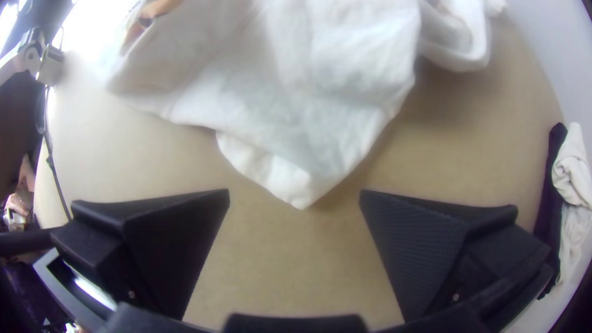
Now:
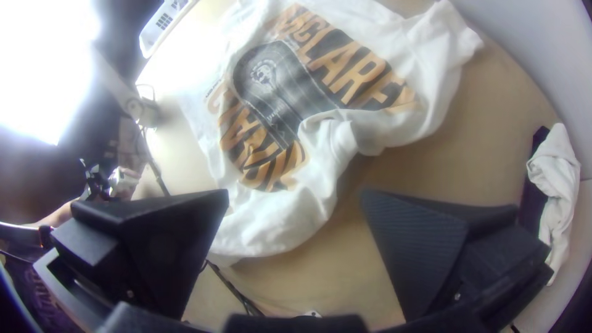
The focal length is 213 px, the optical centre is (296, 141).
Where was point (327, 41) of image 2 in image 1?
out of view
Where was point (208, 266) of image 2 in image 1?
hidden
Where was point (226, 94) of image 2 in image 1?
[129, 23]
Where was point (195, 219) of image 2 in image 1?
on the gripper
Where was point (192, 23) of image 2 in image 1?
out of view
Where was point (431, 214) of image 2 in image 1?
on the gripper
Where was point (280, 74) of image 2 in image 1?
out of view
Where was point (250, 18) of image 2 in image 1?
out of view
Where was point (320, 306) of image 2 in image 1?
out of view
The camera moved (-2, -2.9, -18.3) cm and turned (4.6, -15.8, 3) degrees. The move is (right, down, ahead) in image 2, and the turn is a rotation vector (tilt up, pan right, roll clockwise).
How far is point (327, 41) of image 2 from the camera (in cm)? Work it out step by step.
In image 1: out of view, so can't triangulate
Estimated depth ≈ 38.0 cm
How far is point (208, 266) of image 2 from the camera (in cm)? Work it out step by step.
In image 1: hidden, so can't triangulate
Estimated depth ≈ 37.9 cm
